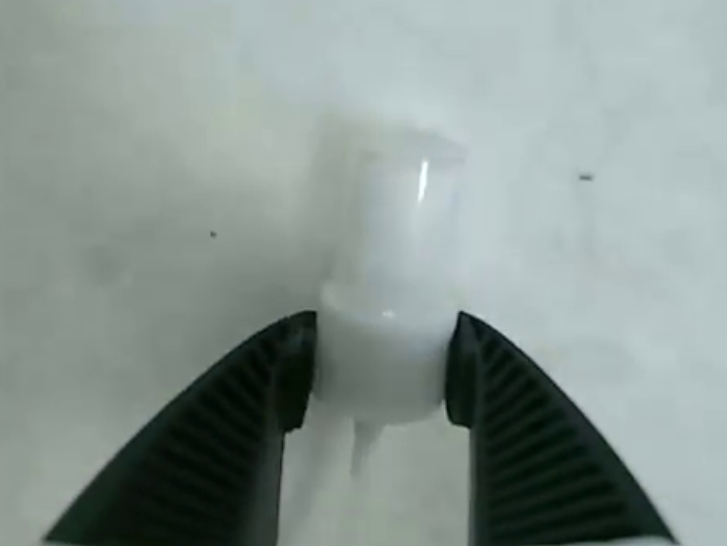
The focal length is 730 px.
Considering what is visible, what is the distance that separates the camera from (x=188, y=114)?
0.13 meters

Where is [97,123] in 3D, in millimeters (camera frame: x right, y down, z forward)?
(-47, -27, 133)

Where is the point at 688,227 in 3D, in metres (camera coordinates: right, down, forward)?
(0.059, -0.008, 0.129)

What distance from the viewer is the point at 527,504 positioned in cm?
9.2

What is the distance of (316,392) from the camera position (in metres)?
0.14

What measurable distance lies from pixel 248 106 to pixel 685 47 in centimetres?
7.5

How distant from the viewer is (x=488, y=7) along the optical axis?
4.68 inches

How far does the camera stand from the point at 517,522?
90 mm

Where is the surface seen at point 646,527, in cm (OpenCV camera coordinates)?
(3.4, 3.0, 8.7)

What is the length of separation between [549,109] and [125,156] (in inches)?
3.00

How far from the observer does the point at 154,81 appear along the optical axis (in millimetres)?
129

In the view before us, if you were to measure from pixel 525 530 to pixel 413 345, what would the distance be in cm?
4.5

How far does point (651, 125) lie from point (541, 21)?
0.086 feet

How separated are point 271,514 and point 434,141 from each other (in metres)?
0.07

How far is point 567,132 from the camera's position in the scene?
12.5 centimetres

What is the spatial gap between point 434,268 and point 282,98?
4.0 centimetres

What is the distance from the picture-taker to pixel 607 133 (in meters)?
0.12

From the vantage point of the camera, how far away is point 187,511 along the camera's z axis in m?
0.09
